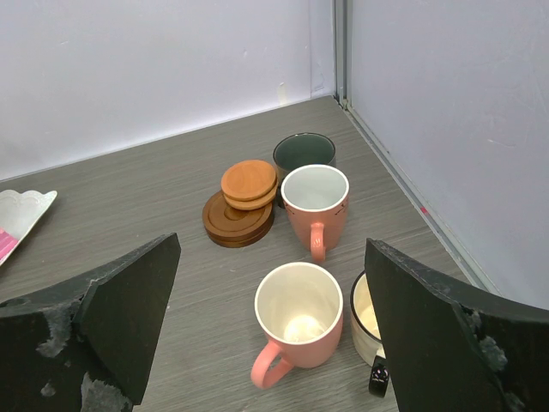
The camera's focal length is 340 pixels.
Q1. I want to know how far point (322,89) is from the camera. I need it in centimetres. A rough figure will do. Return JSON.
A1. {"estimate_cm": 77}

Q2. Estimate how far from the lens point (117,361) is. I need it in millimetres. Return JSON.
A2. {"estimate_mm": 94}

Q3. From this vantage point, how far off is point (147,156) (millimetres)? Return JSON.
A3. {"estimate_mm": 685}

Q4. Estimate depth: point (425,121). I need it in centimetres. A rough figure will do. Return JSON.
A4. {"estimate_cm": 49}

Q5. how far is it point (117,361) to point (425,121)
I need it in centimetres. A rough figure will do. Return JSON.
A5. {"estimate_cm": 50}

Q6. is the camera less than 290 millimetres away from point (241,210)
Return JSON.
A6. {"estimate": false}

